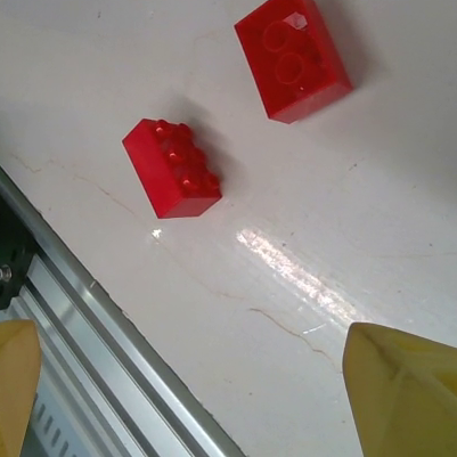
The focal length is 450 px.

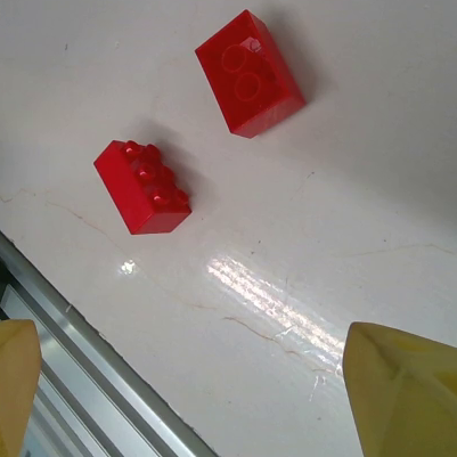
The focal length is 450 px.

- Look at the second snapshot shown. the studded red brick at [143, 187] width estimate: 3.6 centimeters
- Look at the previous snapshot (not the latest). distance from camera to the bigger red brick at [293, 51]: 18.4 centimeters
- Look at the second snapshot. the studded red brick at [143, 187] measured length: 5.4 centimeters
